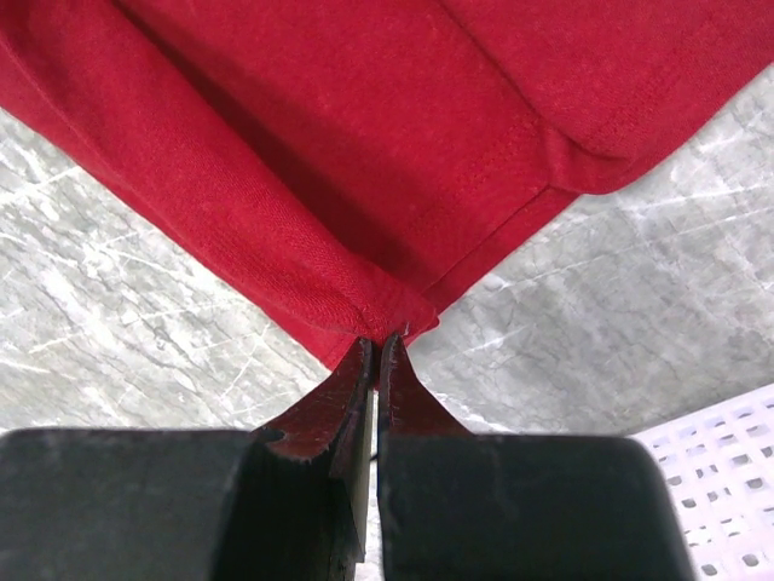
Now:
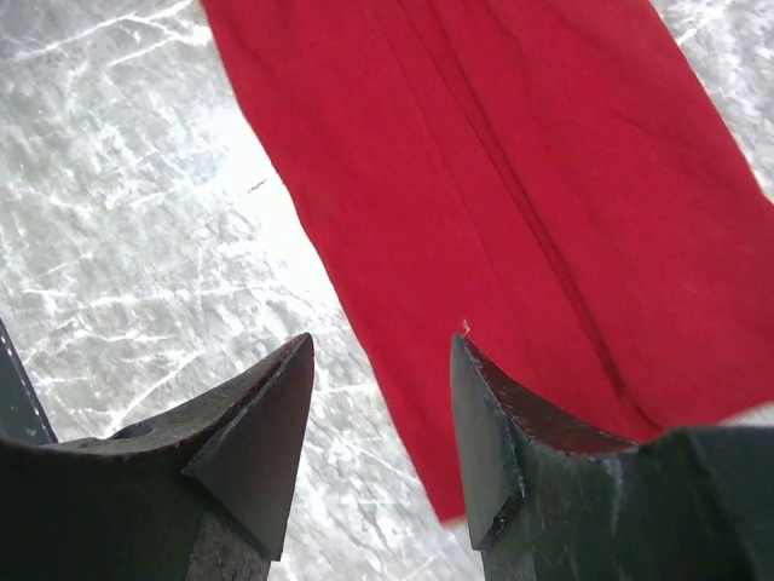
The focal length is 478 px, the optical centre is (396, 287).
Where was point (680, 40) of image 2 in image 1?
out of view
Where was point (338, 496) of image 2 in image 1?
[117, 315]
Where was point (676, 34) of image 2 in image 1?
out of view
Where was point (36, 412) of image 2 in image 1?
out of view
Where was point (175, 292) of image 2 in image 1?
out of view
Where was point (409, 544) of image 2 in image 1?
[214, 355]
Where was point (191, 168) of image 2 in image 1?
out of view
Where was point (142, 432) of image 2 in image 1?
on the gripper
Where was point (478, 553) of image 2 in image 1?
on the gripper
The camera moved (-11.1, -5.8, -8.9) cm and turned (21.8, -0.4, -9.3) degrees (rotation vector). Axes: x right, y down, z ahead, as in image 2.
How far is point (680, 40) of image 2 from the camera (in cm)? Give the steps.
Same point in image 1: out of view, so can't triangulate
Depth: about 26.3 cm
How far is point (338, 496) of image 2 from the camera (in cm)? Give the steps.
Same point in image 1: (117, 315)
Lens distortion: small
Corrected for the turn = (117, 315) rotated by (-21.8, 0.4, 9.3) degrees = (83, 458)
Disparity in x = 83 - 338 = -255 px
Pixels from centre = 83 - 396 = -313 px
Depth = (focal length * move right - pixels from centre * move ahead) / disparity = (478 * (-11.1) - (-313) * (-8.9)) / (-255) = (-5305.8 - 2785.7) / (-255) = -8091.5 / (-255) = 31.7 cm
